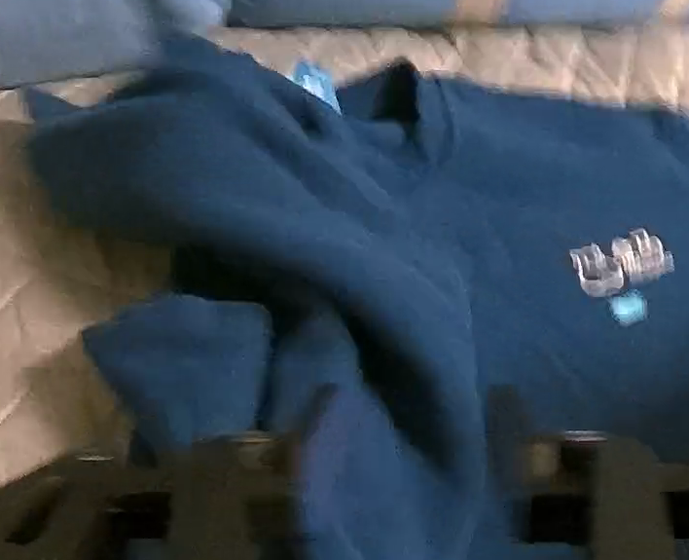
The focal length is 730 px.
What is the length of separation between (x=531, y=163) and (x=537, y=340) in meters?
0.140

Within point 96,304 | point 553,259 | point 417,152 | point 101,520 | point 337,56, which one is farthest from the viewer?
point 337,56

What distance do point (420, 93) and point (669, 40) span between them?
283mm

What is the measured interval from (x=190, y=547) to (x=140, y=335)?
0.176 metres

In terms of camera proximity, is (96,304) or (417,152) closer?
(96,304)

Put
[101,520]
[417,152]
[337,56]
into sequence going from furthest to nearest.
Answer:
[337,56] → [417,152] → [101,520]

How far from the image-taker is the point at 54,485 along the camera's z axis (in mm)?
89

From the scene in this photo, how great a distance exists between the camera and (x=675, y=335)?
0.319m

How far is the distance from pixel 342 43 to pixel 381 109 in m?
0.102

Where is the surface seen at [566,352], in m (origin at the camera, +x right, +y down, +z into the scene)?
(0.097, 0.032, 0.307)

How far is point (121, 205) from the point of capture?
0.303 meters

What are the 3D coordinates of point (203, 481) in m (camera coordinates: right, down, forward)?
(-0.018, 0.026, 0.090)

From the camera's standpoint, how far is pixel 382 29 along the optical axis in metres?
0.516

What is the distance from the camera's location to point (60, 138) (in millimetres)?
326

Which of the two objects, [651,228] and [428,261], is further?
[651,228]

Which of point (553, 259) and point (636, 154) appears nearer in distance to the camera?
point (553, 259)

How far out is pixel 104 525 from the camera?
82mm

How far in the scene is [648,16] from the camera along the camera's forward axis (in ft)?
1.894

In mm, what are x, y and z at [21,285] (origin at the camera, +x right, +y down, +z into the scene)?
(-149, 4, 311)

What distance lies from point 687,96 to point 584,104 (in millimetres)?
116

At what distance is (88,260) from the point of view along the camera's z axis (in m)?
0.327

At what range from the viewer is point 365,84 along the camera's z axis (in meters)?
0.429

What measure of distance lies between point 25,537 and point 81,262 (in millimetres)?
263
